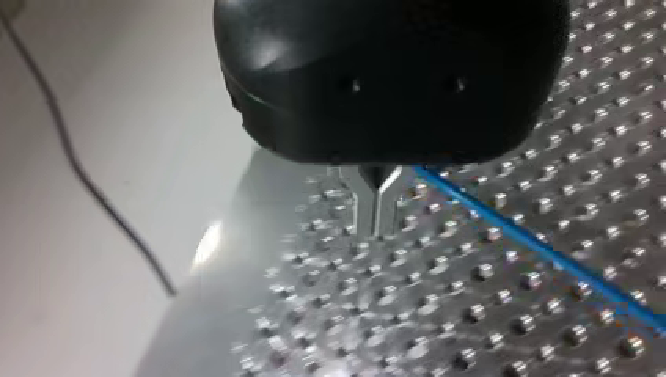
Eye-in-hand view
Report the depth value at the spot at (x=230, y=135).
12.6 inches
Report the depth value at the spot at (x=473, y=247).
9.0 inches
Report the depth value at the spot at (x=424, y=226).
9.6 inches
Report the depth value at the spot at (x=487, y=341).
8.0 inches
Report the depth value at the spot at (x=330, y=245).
9.9 inches
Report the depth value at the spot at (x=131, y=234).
11.6 inches
